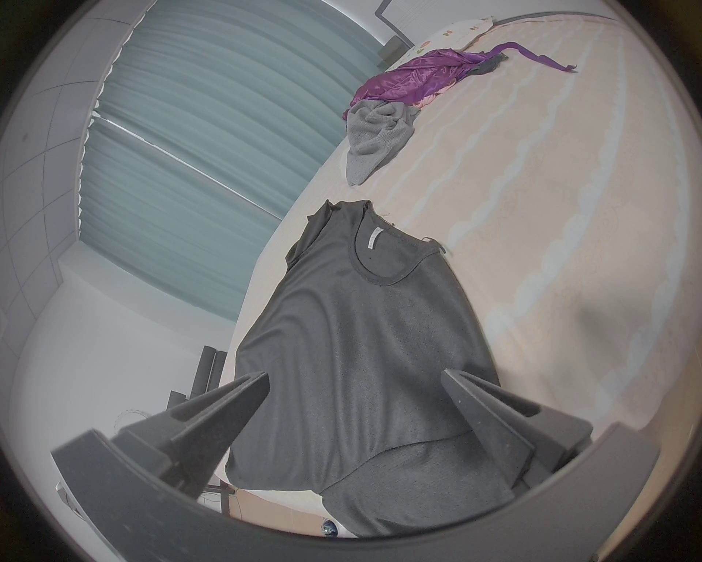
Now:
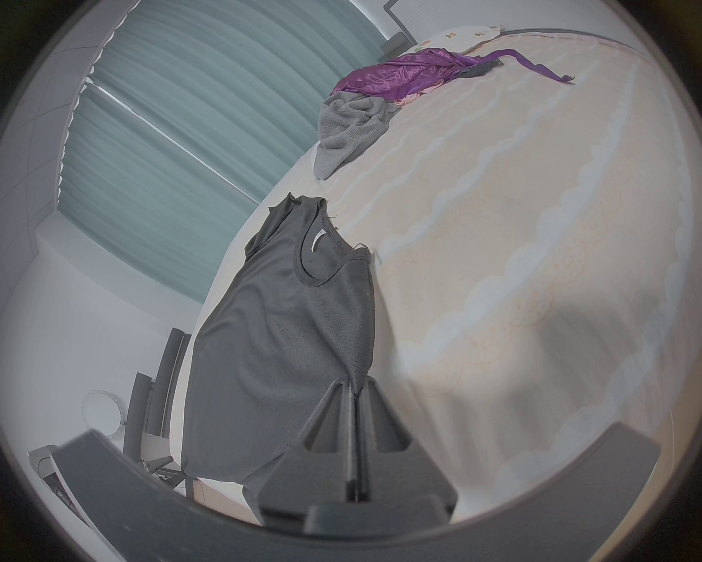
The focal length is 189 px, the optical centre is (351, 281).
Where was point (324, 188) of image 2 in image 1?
[362, 192]
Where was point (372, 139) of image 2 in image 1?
[403, 141]
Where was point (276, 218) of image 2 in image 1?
[316, 226]
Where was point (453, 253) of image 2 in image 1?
[519, 228]
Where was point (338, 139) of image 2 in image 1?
[370, 145]
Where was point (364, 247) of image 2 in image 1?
[432, 240]
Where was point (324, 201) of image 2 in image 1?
[369, 203]
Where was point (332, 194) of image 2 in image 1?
[375, 196]
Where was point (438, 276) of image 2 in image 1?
[512, 249]
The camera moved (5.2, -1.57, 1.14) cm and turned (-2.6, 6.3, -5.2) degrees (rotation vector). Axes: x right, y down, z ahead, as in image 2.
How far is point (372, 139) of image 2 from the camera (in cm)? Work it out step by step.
In image 1: (403, 141)
Lens distortion: too large to triangulate
Depth by eye ~ 29.2 cm
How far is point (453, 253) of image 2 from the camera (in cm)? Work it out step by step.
In image 1: (519, 228)
Lens distortion: too large to triangulate
Depth by eye ~ 11.1 cm
